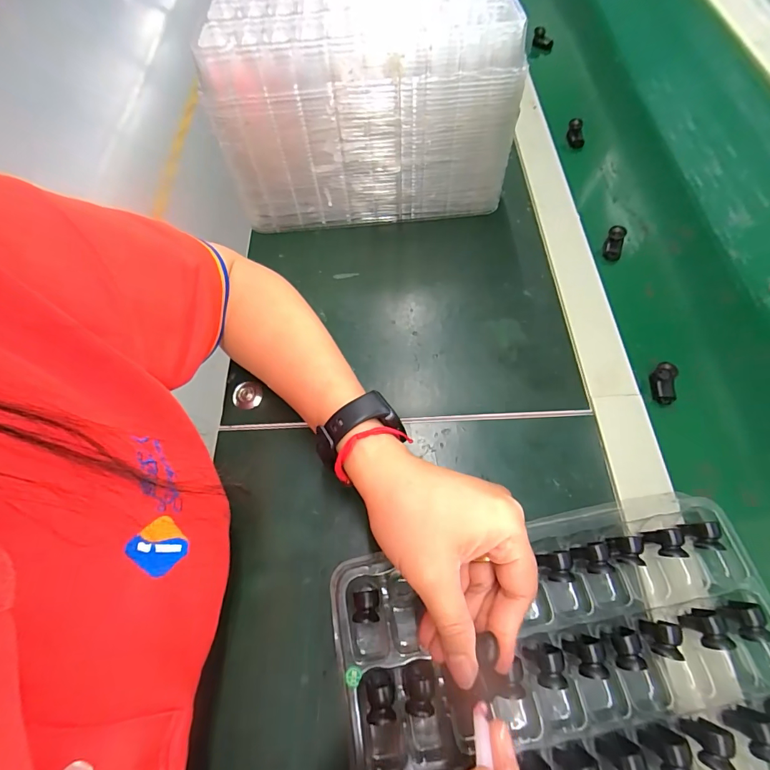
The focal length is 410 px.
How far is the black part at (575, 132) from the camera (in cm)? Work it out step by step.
Opposite edges: (573, 118), (576, 150)
Real size ≈ 3.8 cm
Size in pixels = √((576 - 573)² + (150 - 118)²) = 32 px
Distance from the camera = focal length × real size / size in pixels = 410 × 3.8 / 32 = 48.7 cm
